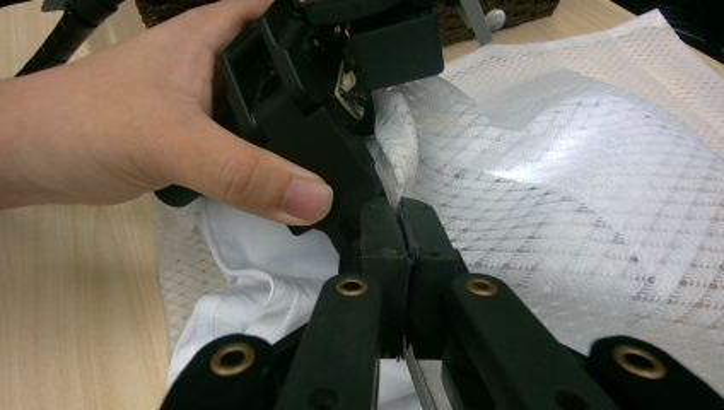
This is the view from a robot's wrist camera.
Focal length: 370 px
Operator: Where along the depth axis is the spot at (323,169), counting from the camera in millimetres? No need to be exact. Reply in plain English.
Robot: The camera is 130 millimetres from the spot at (323,169).
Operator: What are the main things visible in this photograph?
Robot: A hand, black gripper devices, white mesh material and white fabric
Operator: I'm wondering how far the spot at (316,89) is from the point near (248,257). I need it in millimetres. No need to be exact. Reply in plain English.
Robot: The distance is about 129 millimetres.
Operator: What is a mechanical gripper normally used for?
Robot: Grasping and holding objects
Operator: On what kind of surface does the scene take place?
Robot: A light wood-grain surface
